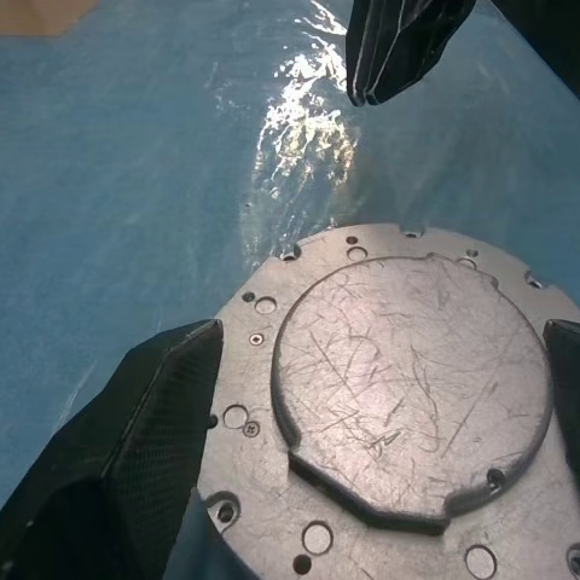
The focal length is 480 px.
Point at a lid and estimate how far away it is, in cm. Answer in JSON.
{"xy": [413, 386], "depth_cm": 9.3}
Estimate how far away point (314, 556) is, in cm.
7.7
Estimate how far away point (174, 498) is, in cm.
7.7
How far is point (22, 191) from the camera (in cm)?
20.1
